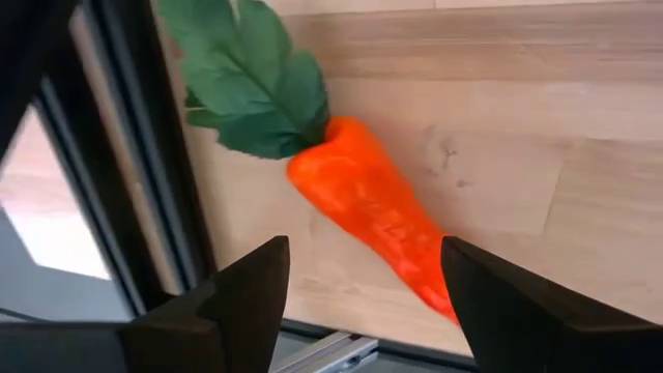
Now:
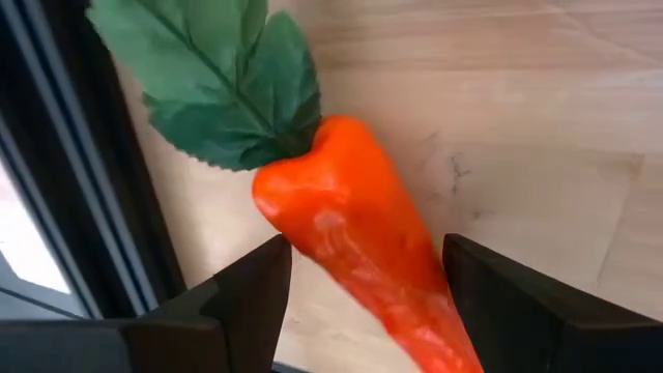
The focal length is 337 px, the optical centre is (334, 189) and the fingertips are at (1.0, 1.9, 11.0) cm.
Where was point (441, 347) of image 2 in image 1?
[431, 278]
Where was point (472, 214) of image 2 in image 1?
[458, 184]
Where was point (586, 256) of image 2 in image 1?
[536, 212]
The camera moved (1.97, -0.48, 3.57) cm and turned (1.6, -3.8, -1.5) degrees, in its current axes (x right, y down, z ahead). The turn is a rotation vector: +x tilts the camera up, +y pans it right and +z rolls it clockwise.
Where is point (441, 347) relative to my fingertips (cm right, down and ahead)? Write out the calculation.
Match in image 1: (431, 278)
Lens distortion: small
With the camera's turn undone = (431, 278) rotated by (-1.6, 3.8, 1.5) degrees = (454, 293)
Disparity in y = 293 - 347 = -54 px
Pixels from centre = 293 - 189 = 104 px
Depth = (focal length × move down - pixels from centre × move ahead) / disparity = (337 × (-0.48) - 104 × 3.57) / (-54) = (-161.76 - 371.28) / (-54) = -533.04 / (-54) = 9.9 cm
Right of the camera = (x - centre x) × depth / focal length = (441 - 334) × 9.9 / 337 = 3.1 cm
Down from the camera = (y - centre y) × depth / focal length = (347 - 189) × 9.9 / 337 = 4.6 cm
Offset = (right, down, depth) - fingertips = (3.1, 4.6, 9.9) - (1.0, 1.9, 11.0) = (2.1, 2.7, -1.1) cm
Would the fingertips close on that exact spot? no
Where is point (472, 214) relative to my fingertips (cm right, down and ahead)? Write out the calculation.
Match in image 1: (458, 184)
Lens distortion: small, but the point shifts too little to triangulate reliably
Depth ≈ 11.0 cm
Right of the camera = (x - centre x) × depth / focal length = (472 - 334) × 11.0 / 337 = 4.5 cm
Down from the camera = (y - centre y) × depth / focal length = (214 - 189) × 11.0 / 337 = 0.8 cm
Offset = (right, down, depth) - fingertips = (4.5, 0.8, 11.0) - (1.0, 1.9, 11.0) = (3.5, -1.1, 0.0) cm
Would the fingertips close on that exact spot? maybe
